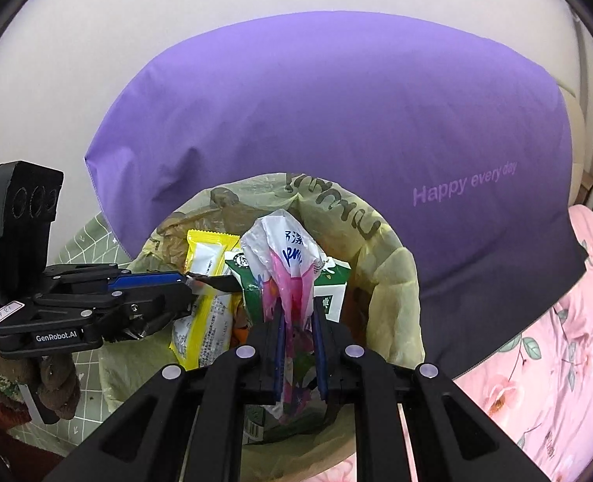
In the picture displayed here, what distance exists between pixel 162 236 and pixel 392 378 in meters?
0.208

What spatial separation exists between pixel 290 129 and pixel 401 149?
144mm

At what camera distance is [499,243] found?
41.9 centimetres

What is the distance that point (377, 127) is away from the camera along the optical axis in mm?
256

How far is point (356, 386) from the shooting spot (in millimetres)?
67

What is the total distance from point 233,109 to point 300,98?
74mm

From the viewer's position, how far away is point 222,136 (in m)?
0.238

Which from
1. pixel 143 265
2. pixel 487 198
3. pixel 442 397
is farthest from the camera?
pixel 487 198

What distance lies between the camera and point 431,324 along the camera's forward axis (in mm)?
393

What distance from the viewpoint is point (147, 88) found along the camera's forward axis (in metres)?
0.237

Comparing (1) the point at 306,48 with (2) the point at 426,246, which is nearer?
(1) the point at 306,48

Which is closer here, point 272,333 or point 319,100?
point 272,333

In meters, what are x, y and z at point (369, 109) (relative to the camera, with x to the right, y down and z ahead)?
(0.086, -0.156, 0.246)

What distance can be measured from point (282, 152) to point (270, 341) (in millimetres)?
212

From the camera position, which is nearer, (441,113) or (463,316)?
(441,113)

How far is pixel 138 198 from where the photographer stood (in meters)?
0.298

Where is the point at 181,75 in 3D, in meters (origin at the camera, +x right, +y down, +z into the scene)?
(-0.145, -0.210, 0.227)

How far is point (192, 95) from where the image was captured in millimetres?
230

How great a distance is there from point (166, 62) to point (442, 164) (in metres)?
0.417

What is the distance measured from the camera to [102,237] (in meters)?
0.388

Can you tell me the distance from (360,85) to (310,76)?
6.0 cm

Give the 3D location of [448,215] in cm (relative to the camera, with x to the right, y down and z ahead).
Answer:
(25.5, -4.4, 34.7)

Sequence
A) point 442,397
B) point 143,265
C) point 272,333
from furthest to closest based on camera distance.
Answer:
point 143,265 → point 272,333 → point 442,397
